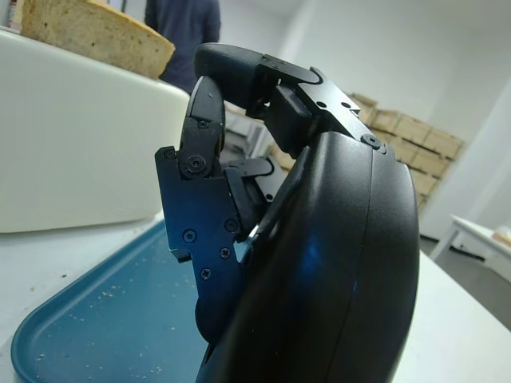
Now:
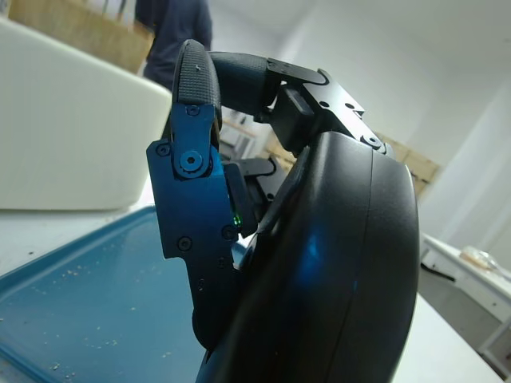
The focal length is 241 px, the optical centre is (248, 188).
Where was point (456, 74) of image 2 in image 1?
[476, 43]
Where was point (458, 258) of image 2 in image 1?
[490, 238]
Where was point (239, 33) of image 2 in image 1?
[243, 20]
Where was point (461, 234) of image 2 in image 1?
[490, 211]
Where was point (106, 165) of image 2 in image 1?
[130, 176]
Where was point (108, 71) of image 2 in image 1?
[124, 78]
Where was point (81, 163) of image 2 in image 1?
[104, 177]
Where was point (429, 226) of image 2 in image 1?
[455, 206]
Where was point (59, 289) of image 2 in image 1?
[97, 313]
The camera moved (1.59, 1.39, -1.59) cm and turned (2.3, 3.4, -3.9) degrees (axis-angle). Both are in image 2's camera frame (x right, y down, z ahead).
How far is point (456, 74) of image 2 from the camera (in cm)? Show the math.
Match in image 1: (476, 43)
Lens distortion: too large to triangulate
Depth by eye ≈ 312.5 cm
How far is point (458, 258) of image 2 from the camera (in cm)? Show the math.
Match in image 1: (490, 238)
Lens distortion: too large to triangulate
Depth by eye ≈ 131.2 cm
